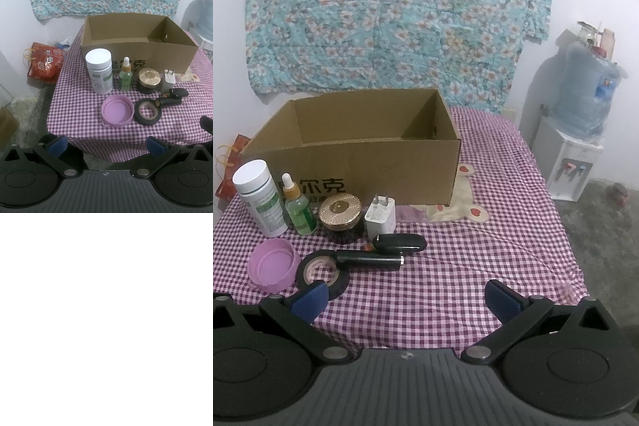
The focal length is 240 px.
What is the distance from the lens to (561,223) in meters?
0.357

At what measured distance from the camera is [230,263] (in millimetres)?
266

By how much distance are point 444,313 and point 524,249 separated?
0.145 m

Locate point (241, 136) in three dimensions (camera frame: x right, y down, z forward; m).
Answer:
(-0.747, -0.331, 0.764)

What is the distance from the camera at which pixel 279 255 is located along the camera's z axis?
28.0cm

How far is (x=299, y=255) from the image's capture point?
0.951 ft

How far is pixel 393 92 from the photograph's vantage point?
1.385 feet

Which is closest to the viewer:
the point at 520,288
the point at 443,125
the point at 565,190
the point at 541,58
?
the point at 520,288

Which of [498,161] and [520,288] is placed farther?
[498,161]

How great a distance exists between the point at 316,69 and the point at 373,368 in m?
1.160

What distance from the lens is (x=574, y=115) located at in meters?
0.825

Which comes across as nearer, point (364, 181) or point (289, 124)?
point (364, 181)

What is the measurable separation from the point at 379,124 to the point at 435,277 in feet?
1.083

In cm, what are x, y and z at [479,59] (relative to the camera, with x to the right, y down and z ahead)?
(23.3, -64.1, 86.9)

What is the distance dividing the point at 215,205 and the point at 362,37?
2.949 feet

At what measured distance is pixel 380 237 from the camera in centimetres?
27.9

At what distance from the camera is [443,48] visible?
0.837m

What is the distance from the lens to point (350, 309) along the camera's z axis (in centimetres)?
24.7

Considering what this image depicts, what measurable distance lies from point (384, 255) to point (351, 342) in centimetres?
10.5

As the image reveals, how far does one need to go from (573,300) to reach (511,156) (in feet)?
1.019

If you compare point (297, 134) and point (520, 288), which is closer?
point (520, 288)

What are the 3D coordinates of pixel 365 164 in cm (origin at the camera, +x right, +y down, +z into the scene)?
(-7.6, -6.2, 29.9)

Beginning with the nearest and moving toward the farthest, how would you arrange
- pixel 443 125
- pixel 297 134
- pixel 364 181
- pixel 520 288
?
pixel 520 288 → pixel 364 181 → pixel 443 125 → pixel 297 134
